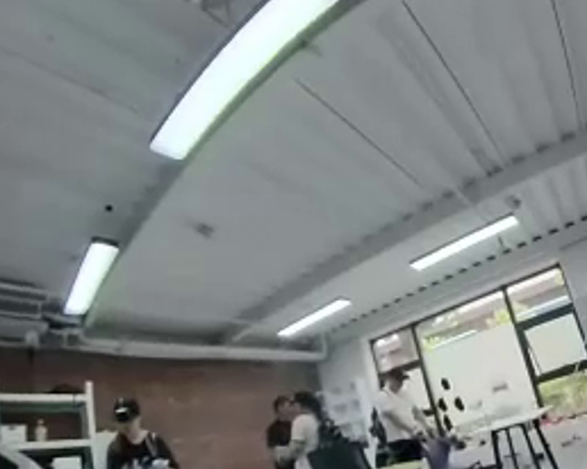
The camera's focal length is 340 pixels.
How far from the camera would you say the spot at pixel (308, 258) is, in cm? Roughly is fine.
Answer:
Around 395cm.
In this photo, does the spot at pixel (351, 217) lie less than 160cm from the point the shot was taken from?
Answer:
no
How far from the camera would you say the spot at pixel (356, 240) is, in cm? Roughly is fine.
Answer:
The depth is 369cm.
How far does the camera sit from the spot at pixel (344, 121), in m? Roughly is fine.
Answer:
2.43m or so.
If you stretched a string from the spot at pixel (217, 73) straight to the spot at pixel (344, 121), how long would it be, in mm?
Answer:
That's roughly 1019mm.
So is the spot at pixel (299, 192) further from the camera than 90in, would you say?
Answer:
yes
